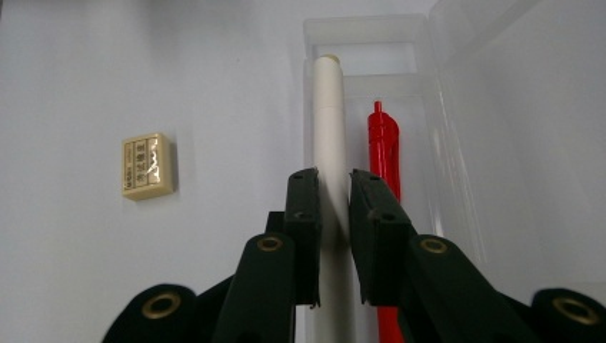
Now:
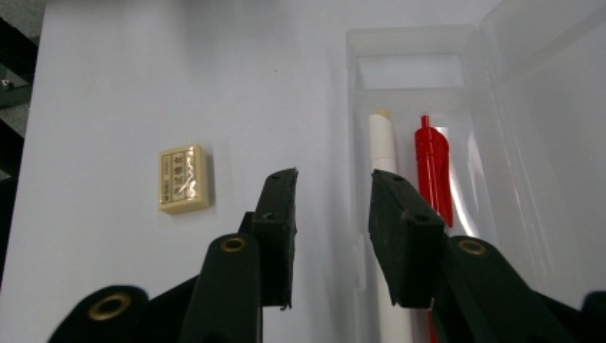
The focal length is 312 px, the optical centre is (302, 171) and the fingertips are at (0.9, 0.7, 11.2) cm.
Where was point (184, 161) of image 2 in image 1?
[146, 148]
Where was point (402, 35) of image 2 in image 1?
[357, 24]
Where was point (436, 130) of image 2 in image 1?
[387, 115]
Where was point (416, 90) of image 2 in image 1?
[369, 77]
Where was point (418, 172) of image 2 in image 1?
[369, 154]
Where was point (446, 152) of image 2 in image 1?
[396, 135]
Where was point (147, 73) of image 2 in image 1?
[111, 64]
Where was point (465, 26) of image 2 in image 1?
[416, 15]
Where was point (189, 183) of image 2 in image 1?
[152, 170]
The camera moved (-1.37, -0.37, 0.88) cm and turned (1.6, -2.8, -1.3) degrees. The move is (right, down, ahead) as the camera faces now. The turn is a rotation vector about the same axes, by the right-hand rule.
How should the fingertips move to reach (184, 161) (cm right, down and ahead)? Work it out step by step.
In image 1: (146, 148)
Lens distortion: small
Without the rotation = (146, 148) rotated by (-1.6, 2.8, 1.3) degrees = (165, 154)
Parallax in x = 165 − 184 = -19 px
Pixels from centre = 165 − 302 = -137 px
Depth = (focal length × move right − pixels from centre × move ahead) ÷ parallax = (312 × (-1.37) − (-137) × 0.88) ÷ (-19) = (-427.44 − (-120.56)) ÷ (-19) = -306.88 ÷ (-19) = 16.2 cm
Right of the camera = (x − centre x) × depth ÷ focal length = (184 − 302) × 16.2 ÷ 312 = -6.1 cm
Down from the camera = (y − centre y) × depth ÷ focal length = (161 − 171) × 16.2 ÷ 312 = -0.5 cm
From the fingertips = (right, down, depth) − fingertips = (-6.1, -0.5, 16.2) − (0.9, 0.7, 11.2) = (-7.0, -1.2, 5.0) cm
Between the fingers? no
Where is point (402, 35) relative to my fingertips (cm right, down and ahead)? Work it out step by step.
In image 1: (357, 24)
Lens distortion: small
Without the rotation = (357, 24) rotated by (-1.6, 2.8, 1.3) degrees = (375, 35)
Parallax in x = 375 − 402 = -27 px
Pixels from centre = 375 − 302 = 73 px
Depth = (focal length × move right − pixels from centre × move ahead) ÷ parallax = (312 × (-1.37) − 73 × 0.88) ÷ (-27) = (-427.44 − 64.24) ÷ (-27) = -491.68 ÷ (-27) = 18.2 cm
Right of the camera = (x − centre x) × depth ÷ focal length = (402 − 302) × 18.2 ÷ 312 = 5.8 cm
Down from the camera = (y − centre y) × depth ÷ focal length = (35 − 171) × 18.2 ÷ 312 = -7.9 cm
From the fingertips = (right, down, depth) − fingertips = (5.8, -7.9, 18.2) − (0.9, 0.7, 11.2) = (4.9, -8.6, 7.0) cm
Between the fingers? no
